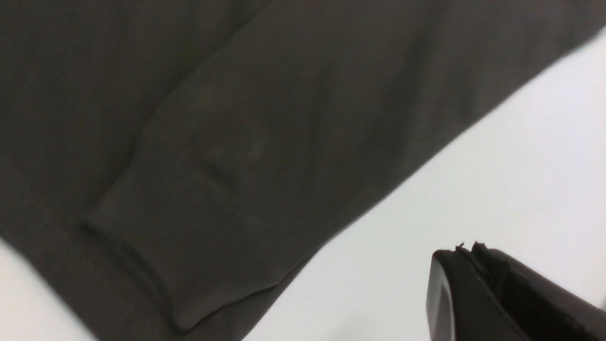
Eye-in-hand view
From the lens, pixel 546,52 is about 322mm away.
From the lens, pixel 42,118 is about 226mm away.
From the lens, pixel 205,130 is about 249mm away.
